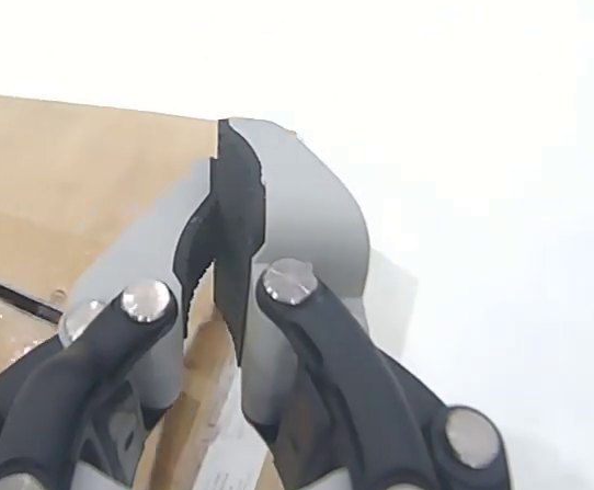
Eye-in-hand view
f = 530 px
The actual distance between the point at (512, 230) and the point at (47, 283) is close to 29.0 cm.
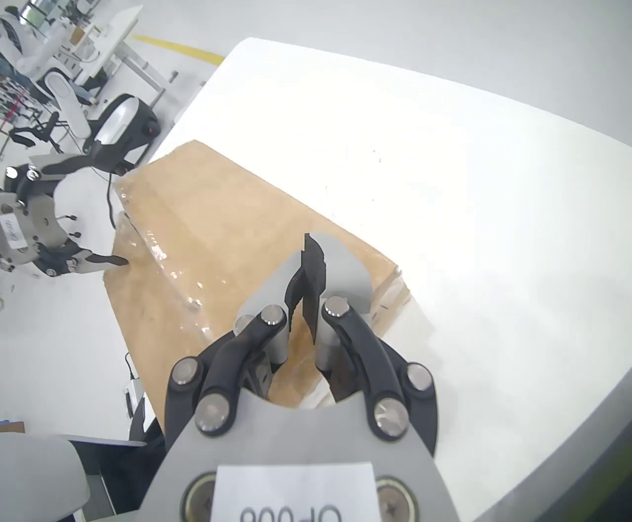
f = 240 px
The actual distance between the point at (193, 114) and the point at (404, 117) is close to 59.4 cm.
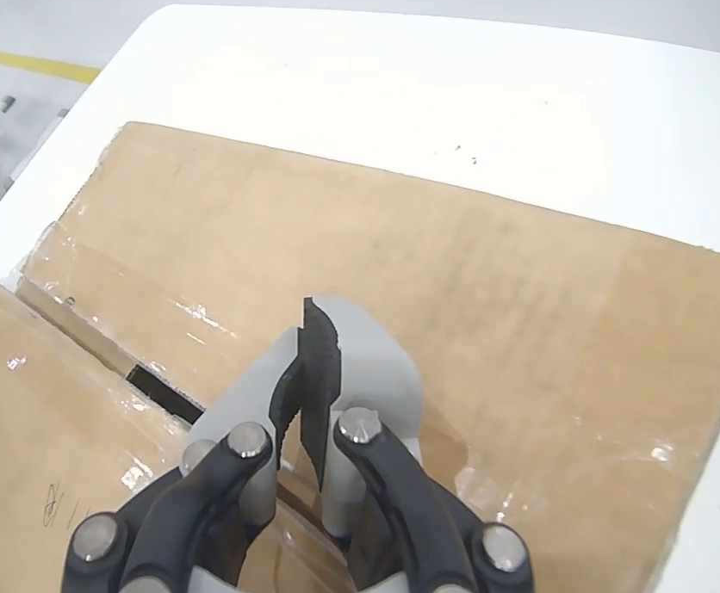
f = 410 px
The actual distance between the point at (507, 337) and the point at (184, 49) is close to 65.1 cm.
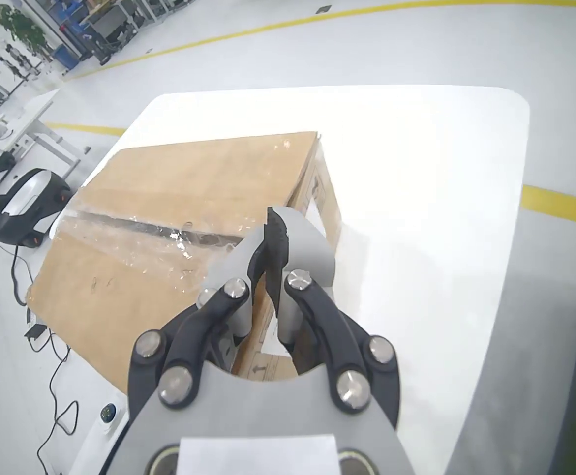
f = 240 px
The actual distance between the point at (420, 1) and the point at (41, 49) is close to 658.8 cm.
